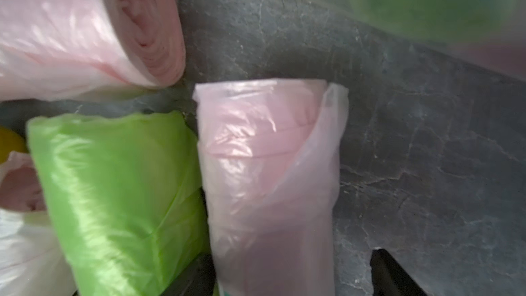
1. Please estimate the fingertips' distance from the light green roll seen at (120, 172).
0.07 meters
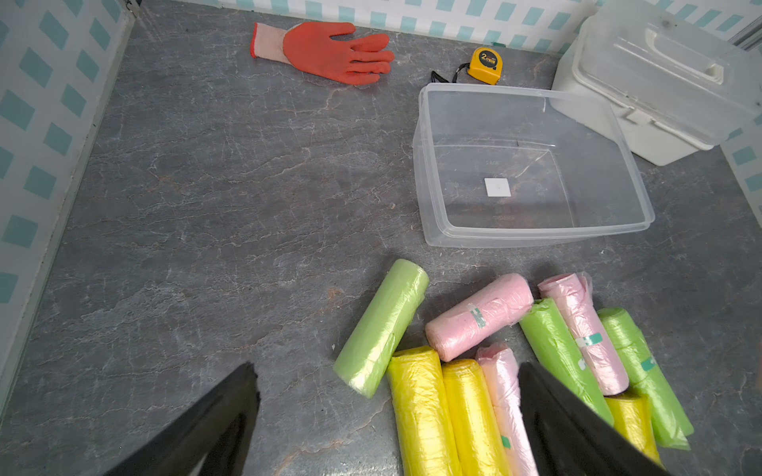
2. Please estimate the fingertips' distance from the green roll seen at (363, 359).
0.20 meters
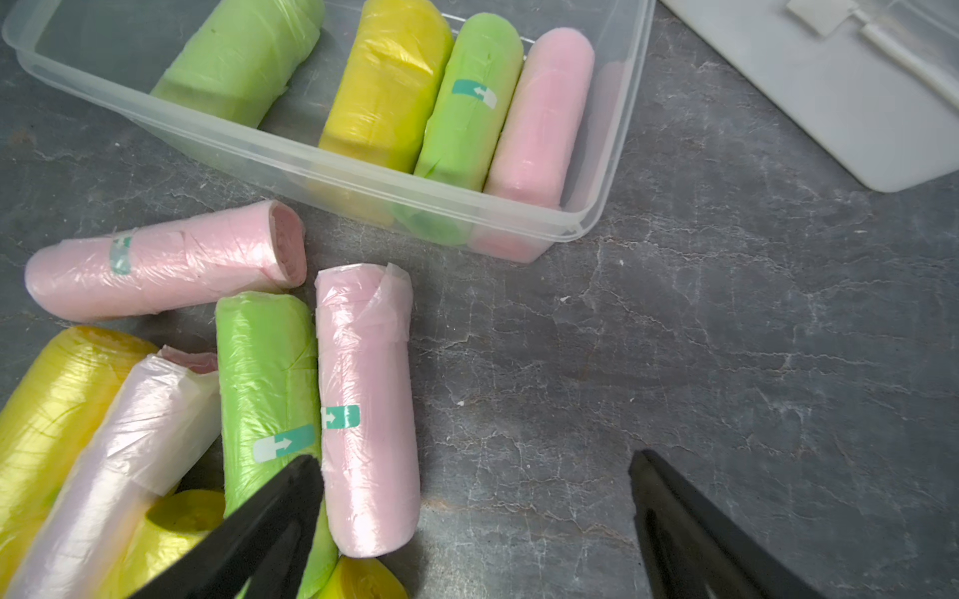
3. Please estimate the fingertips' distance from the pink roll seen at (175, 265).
0.20 meters
